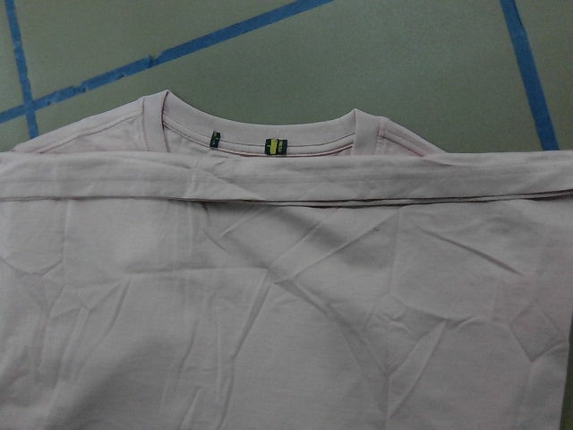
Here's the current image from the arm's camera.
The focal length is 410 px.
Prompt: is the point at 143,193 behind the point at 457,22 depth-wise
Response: Yes.

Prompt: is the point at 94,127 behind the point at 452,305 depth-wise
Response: Yes.

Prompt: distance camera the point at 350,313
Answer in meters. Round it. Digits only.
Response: 0.30

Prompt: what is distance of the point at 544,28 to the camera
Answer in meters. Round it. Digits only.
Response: 0.27

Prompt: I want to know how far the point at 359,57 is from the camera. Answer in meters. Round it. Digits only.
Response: 0.30

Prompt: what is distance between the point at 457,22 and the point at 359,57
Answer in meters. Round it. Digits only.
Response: 0.07

